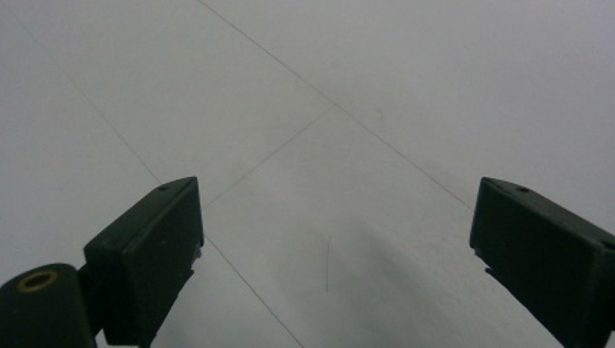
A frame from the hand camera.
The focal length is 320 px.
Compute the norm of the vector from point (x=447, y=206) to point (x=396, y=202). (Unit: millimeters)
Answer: 23 millimeters
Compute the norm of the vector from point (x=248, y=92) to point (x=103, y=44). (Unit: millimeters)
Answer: 96 millimeters
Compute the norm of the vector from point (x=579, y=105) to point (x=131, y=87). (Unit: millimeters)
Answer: 250 millimeters
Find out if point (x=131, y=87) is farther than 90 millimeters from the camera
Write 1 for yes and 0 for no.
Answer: 1
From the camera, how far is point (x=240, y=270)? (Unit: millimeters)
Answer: 127 millimeters
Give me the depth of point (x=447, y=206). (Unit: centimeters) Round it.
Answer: 14 centimeters
